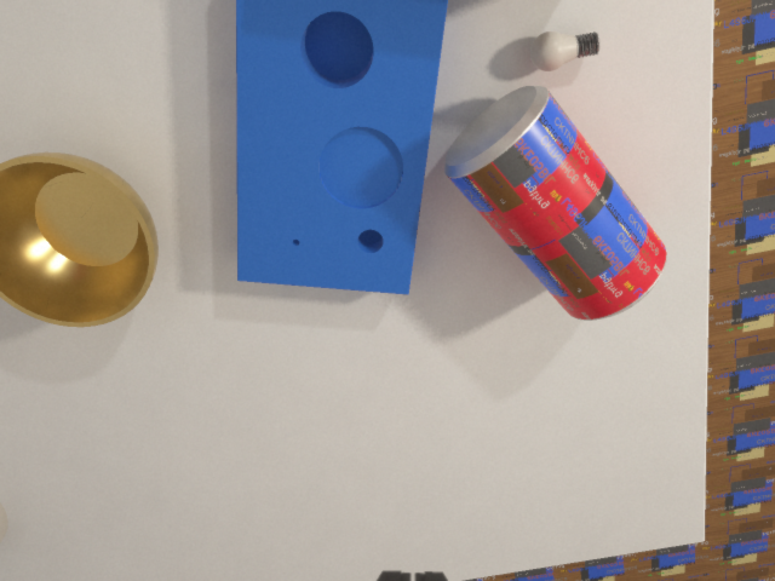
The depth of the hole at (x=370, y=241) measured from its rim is 0.014 meters.
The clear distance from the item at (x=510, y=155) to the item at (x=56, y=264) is 0.162 meters.
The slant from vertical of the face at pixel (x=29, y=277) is 25 degrees.
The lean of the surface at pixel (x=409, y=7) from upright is 90 degrees.
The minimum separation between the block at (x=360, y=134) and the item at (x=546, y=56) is 0.048 meters.
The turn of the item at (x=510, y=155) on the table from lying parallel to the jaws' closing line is 49 degrees.
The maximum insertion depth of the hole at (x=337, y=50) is 0.024 meters.
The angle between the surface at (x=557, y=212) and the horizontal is 0 degrees.
